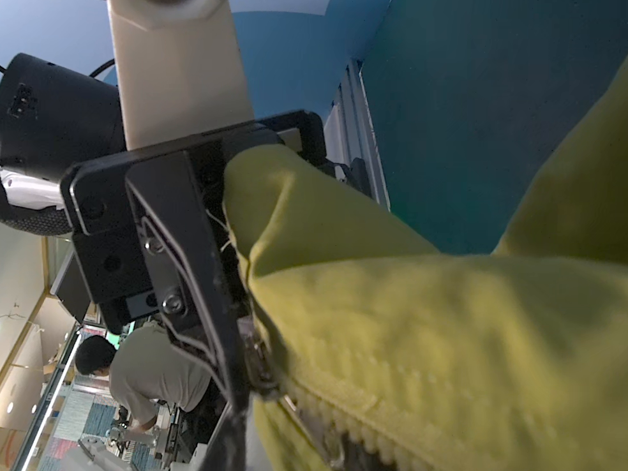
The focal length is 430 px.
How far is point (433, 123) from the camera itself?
34.8cm

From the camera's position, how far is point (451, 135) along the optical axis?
318 millimetres

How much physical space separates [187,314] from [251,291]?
4.0cm

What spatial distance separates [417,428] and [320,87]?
0.618 metres

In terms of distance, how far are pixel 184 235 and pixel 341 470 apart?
0.209ft

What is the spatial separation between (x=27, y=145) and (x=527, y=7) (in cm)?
29.0

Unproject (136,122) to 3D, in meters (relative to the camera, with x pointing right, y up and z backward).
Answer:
(-0.060, 0.036, -0.138)

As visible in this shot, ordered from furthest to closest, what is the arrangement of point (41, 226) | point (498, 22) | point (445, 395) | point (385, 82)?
point (385, 82), point (498, 22), point (41, 226), point (445, 395)

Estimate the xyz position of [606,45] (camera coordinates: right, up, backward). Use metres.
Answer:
(0.137, 0.084, -0.203)

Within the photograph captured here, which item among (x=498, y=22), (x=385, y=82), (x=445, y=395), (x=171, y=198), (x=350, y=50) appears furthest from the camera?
(x=350, y=50)

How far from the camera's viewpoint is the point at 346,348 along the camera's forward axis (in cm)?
8.1

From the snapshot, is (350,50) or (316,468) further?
(350,50)

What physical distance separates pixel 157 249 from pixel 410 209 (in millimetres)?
257

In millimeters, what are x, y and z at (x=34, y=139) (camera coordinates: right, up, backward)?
(-127, 41, -184)

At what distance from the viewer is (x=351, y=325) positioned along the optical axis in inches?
3.20

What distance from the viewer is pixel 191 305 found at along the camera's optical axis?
12.5 cm

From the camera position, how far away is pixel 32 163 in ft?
0.621

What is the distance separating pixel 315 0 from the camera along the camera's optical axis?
1.792 feet

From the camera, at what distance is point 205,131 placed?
0.146 metres

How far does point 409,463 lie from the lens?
0.074 metres

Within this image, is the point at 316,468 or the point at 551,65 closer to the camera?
the point at 316,468

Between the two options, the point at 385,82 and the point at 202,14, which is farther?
the point at 385,82

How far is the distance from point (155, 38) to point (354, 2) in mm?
491
